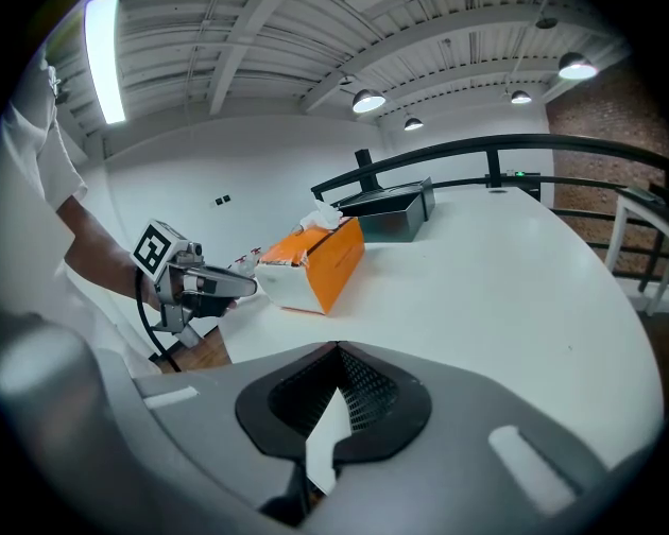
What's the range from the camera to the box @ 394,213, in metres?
0.258 metres.
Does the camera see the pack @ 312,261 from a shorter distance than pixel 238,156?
Yes.
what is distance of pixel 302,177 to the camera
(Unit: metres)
2.871 metres.
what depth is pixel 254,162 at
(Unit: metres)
2.249 metres.
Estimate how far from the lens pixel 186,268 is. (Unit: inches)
7.3 inches.
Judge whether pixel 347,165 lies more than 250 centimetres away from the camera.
Yes.
